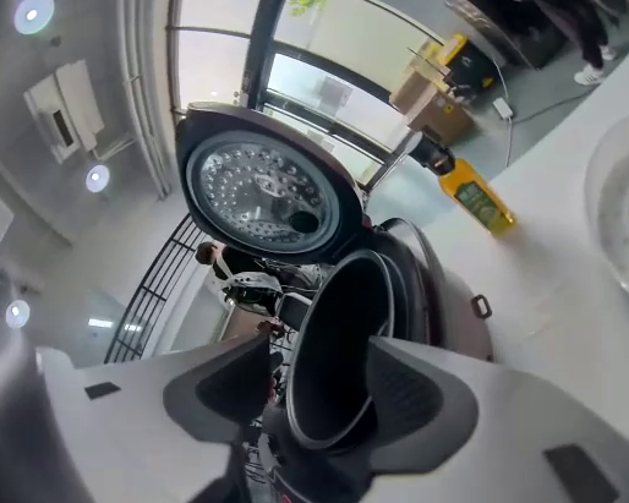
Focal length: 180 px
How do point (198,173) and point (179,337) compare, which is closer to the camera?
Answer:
Point (198,173).
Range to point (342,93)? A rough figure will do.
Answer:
2.1m.
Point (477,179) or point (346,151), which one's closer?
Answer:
Point (477,179).
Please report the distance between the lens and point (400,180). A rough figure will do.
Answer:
2.4m.
